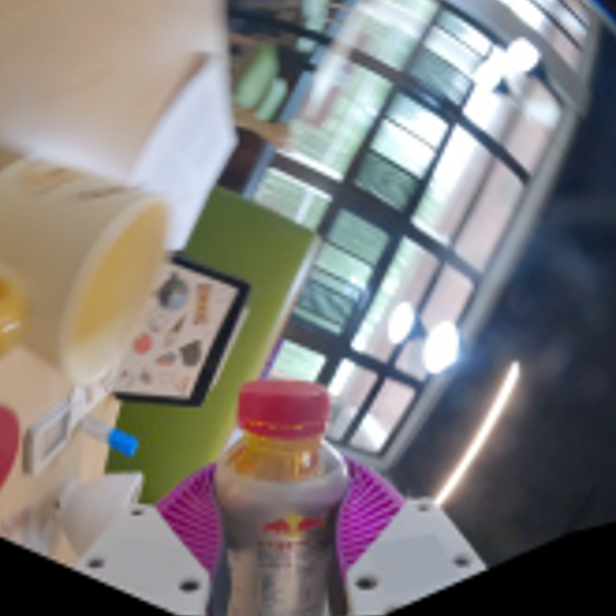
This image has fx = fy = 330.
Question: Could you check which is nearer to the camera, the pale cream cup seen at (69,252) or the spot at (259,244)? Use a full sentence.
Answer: Of the pale cream cup seen at (69,252) and the spot at (259,244), the one in front from the camera's view is the pale cream cup seen at (69,252).

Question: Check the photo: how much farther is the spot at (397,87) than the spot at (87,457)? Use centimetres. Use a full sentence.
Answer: In this image, the spot at (397,87) is behind the spot at (87,457) by roughly 212.1 cm.

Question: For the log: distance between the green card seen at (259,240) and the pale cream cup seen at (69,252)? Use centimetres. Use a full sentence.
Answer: The actual distance between the green card seen at (259,240) and the pale cream cup seen at (69,252) is close to 102.2 cm.

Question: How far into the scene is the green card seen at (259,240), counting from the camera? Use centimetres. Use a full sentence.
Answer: The camera sees the green card seen at (259,240) at a depth of 107.8 cm.

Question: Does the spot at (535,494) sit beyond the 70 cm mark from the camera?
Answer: Yes

